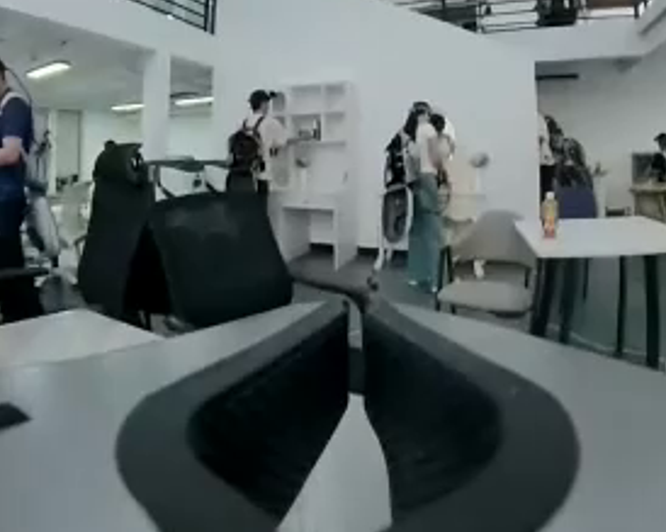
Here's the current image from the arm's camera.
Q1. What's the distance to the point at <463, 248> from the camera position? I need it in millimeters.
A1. Approx. 1935 mm

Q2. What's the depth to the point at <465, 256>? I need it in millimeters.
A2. Approx. 1930 mm

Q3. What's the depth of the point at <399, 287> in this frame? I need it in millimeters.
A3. Approx. 3070 mm

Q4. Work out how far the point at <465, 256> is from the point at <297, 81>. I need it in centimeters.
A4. Approx. 286.7 cm

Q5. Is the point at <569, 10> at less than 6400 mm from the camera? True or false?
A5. True

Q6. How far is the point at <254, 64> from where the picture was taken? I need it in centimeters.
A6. Approx. 388.6 cm

